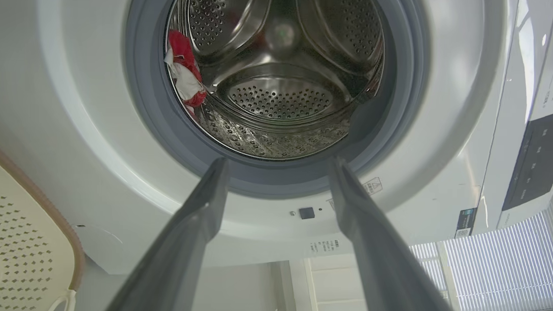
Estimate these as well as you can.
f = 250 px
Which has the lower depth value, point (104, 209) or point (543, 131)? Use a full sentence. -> Of point (104, 209) and point (543, 131), the shallower in depth is point (543, 131).
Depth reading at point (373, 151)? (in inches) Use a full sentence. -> Measured from the camera, point (373, 151) is 12.8 in away.
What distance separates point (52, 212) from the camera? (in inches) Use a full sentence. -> Along the camera's viewing axis, point (52, 212) is 13.8 in out.
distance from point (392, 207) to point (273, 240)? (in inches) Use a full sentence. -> The direct distance between point (392, 207) and point (273, 240) works out to 7.5 in.
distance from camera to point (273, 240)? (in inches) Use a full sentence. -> In this image, the depth of point (273, 240) is roughly 16.2 in.
